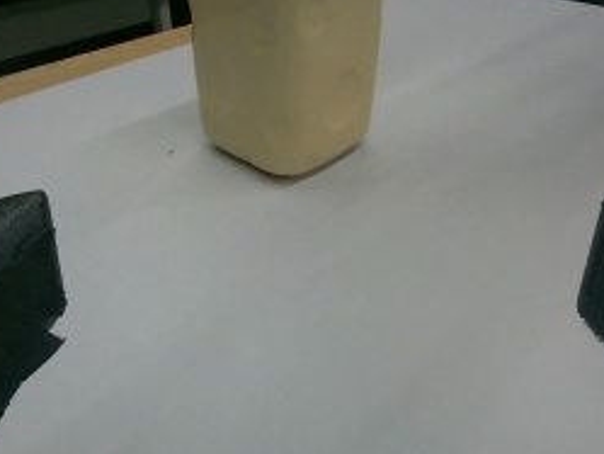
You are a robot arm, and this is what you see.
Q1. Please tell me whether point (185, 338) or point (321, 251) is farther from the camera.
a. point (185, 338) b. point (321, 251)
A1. b

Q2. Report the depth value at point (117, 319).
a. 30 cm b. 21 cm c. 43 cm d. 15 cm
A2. b

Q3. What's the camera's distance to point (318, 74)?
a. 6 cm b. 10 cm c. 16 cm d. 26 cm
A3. d

